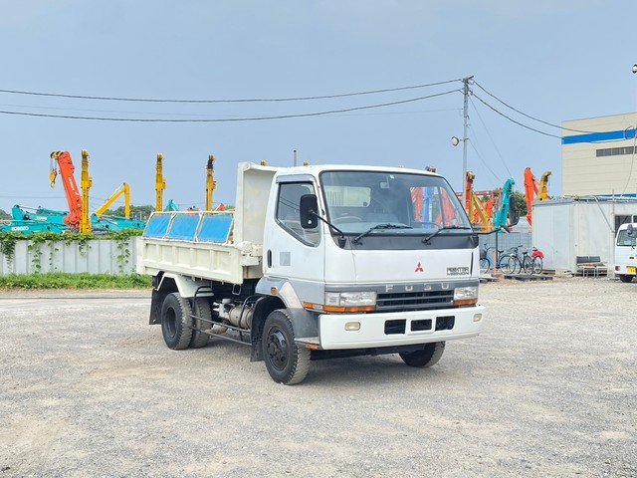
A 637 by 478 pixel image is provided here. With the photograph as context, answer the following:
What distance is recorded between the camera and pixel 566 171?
7162cm

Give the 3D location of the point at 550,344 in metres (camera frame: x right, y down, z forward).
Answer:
(3.79, 1.71, 11.34)

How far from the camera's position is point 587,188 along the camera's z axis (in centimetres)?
6988

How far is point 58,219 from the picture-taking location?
34.5m

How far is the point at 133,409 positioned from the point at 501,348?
6117 millimetres

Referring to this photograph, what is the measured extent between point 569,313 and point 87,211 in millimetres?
20416

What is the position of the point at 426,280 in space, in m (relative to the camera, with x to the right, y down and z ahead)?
(1.20, 0.46, 7.74)

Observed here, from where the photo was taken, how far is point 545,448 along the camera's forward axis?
19.0 feet

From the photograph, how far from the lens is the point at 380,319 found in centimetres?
740

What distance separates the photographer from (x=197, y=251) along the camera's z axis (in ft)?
33.1

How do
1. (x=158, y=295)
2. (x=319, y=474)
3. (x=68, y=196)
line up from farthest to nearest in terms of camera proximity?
(x=68, y=196)
(x=158, y=295)
(x=319, y=474)

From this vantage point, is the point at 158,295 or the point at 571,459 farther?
the point at 158,295

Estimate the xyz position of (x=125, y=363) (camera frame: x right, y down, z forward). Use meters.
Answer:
(-2.66, 1.73, 9.60)

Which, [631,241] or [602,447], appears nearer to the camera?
[602,447]

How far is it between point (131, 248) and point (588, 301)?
15.7 metres

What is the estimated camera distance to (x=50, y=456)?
5.62 m

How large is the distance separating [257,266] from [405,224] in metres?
2.11

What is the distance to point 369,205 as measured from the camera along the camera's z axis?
792 cm

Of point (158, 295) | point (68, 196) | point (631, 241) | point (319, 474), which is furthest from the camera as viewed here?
point (68, 196)

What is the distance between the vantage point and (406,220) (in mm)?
7949

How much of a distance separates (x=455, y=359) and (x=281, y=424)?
4.03m

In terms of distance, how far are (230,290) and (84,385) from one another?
2563mm

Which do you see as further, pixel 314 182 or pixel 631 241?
pixel 631 241
